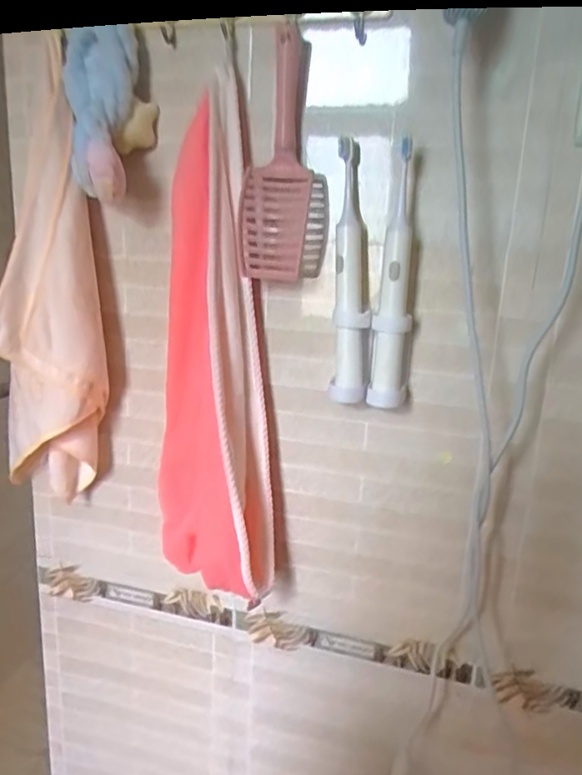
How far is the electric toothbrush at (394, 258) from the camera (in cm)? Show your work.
Edge pixels: (404, 137), (385, 409)
Actual size across the line of sight ≈ 27.0 cm
Size in the image = √((404 − 385)² + (409 − 137)²) = 273 px
Focal length ≈ 590 px
Distance = focal length × actual size / size in the image = 590 × 27.0 / 273 = 58.4 cm
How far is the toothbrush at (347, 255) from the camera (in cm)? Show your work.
Edge pixels: (358, 145), (347, 405)
Actual size across the line of sight ≈ 26.6 cm
Size in the image = √((358 − 347)² + (405 − 145)²) = 260 px
Distance = focal length × actual size / size in the image = 590 × 26.6 / 260 = 60.4 cm
